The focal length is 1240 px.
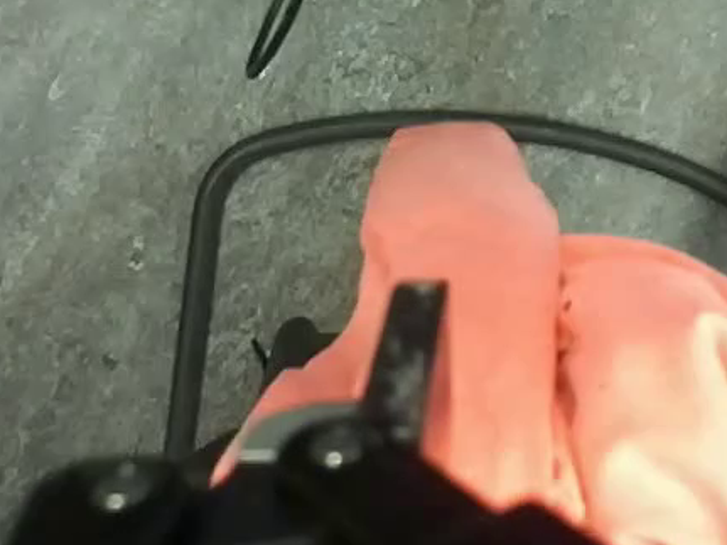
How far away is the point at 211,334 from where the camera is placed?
1.33 m

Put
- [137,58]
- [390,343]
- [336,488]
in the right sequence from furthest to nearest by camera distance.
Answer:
1. [137,58]
2. [390,343]
3. [336,488]

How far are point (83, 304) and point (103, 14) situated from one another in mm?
299

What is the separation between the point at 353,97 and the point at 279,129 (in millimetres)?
82

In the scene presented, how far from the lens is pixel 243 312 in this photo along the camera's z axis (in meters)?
1.32

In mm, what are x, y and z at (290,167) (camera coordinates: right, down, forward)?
(-72, -109, 1290)

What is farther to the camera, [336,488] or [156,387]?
[156,387]

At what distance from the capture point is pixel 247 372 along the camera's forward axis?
1339 millimetres

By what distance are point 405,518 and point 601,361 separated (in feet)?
0.73

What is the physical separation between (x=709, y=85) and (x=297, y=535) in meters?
1.22

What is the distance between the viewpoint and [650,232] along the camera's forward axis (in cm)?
129.8

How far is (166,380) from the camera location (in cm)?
135.2

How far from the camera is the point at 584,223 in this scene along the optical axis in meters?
1.30

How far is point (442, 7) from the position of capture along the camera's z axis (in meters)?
1.25

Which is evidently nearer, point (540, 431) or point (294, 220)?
point (540, 431)

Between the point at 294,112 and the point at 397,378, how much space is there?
1164 millimetres

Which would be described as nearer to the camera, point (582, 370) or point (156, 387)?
point (582, 370)

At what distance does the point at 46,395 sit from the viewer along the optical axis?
4.461 feet

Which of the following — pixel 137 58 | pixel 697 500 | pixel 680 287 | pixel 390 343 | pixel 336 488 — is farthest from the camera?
pixel 137 58

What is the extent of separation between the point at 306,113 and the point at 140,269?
9.25 inches

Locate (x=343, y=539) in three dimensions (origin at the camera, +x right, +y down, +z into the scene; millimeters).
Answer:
(-1, 22, 108)

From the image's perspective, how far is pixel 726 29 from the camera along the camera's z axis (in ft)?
4.08

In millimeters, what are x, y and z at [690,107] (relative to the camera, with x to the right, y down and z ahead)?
(344, -173, 1263)
